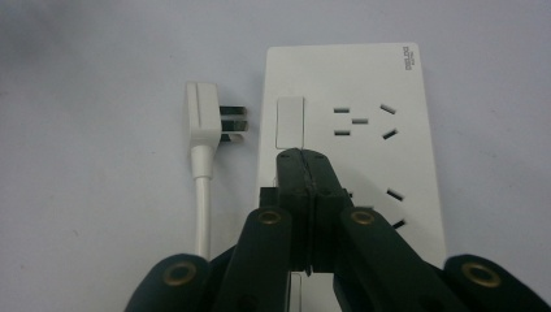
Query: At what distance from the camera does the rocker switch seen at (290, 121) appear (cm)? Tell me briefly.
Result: Estimated at 14.4 cm.
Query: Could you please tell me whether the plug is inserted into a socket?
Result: No, it isn't plugged in.
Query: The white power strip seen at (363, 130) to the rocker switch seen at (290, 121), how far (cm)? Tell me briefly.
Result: It's about 3.6 cm.
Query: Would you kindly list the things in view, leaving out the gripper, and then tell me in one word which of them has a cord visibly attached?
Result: Plug
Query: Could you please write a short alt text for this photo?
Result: A dark robotic gripper reaches over a white power strip with a white plug lying beside it.
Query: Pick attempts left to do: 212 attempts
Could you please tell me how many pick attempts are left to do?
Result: 212 attempts
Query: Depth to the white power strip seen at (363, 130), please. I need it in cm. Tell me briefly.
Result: The white power strip seen at (363, 130) sits about 13.9 cm away.
